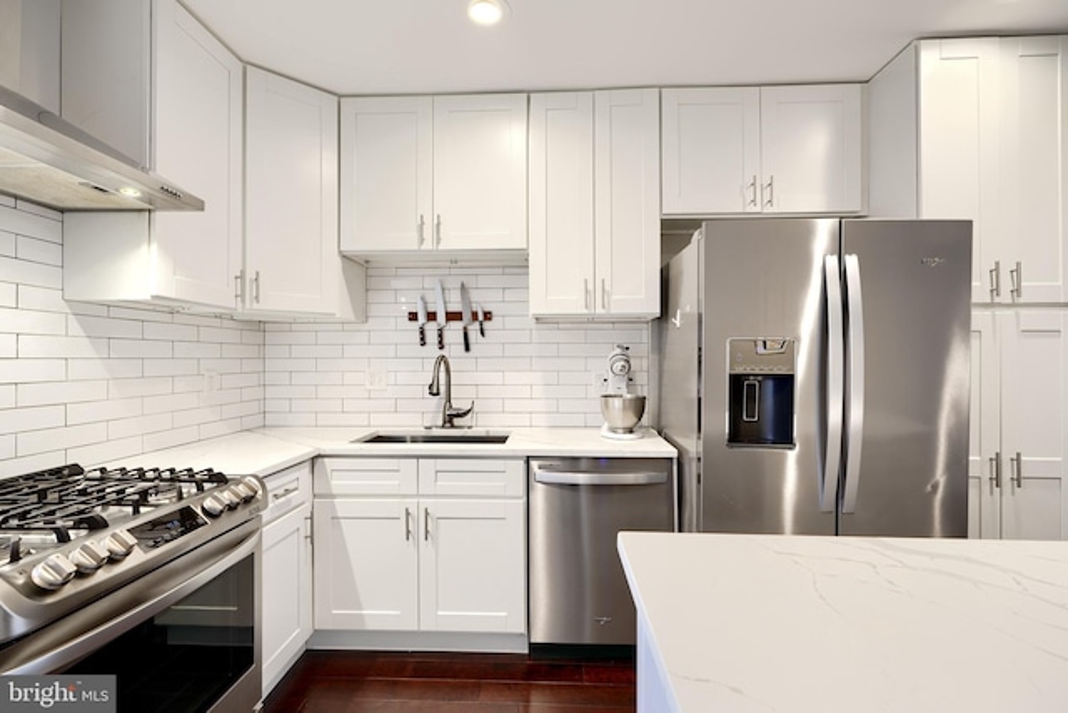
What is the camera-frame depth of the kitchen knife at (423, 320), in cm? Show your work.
Edge pixels: (422, 294), (422, 346)
True size parallel to the image plane ≈ 28.3 cm
Size in the image = 346 - 294 = 52 px
Focal length ≈ 520 px
Distance = focal length × true size / size in the image = 520 × 28.3 / 52 = 283.0 cm
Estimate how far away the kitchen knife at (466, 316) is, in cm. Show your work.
Edge pixels: (465, 283), (469, 352)
True size parallel to the image plane ≈ 37.6 cm
Size in the image = √((469 - 465)² + (352 - 283)²) = 69 px
Distance = focal length × true size / size in the image = 520 × 37.6 / 69 = 283.4 cm
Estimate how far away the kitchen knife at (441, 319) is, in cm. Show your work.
Edge pixels: (440, 279), (442, 350)
True size parallel to the image plane ≈ 38.9 cm
Size in the image = √((442 - 440)² + (350 - 279)²) = 71 px
Distance = focal length × true size / size in the image = 520 × 38.9 / 71 = 284.9 cm
